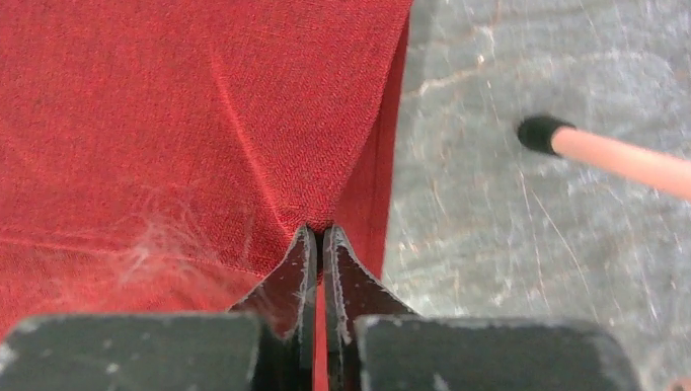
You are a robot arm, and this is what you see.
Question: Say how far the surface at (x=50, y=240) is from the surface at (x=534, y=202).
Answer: 0.250 m

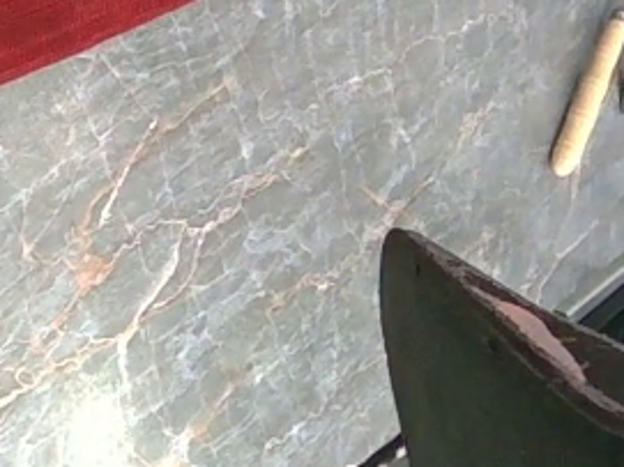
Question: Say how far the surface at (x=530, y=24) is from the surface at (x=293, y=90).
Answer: 0.151 m

